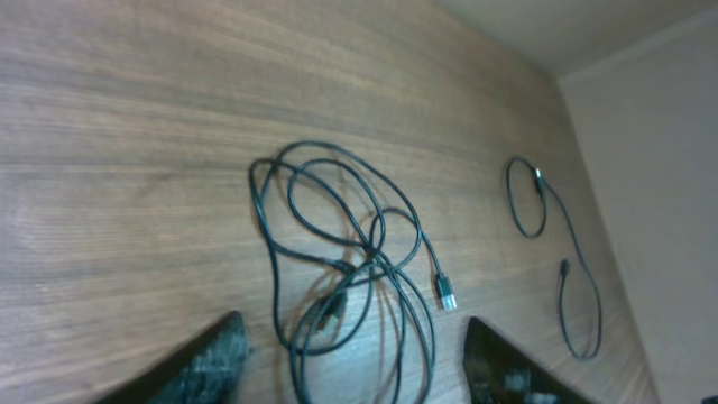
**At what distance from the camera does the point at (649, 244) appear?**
That's 71.7 centimetres.

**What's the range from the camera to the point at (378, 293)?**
Around 29.7 centimetres.

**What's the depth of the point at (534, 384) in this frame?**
It's 6.0 centimetres away.

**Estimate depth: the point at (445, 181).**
Maybe 41.0 centimetres.

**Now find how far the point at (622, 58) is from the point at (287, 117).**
Around 80.4 centimetres.

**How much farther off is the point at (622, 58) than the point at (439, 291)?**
Depth difference is 41.2 centimetres.

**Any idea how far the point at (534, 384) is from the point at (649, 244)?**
It's about 85.6 centimetres.

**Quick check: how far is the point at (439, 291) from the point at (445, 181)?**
Roughly 12.8 centimetres.

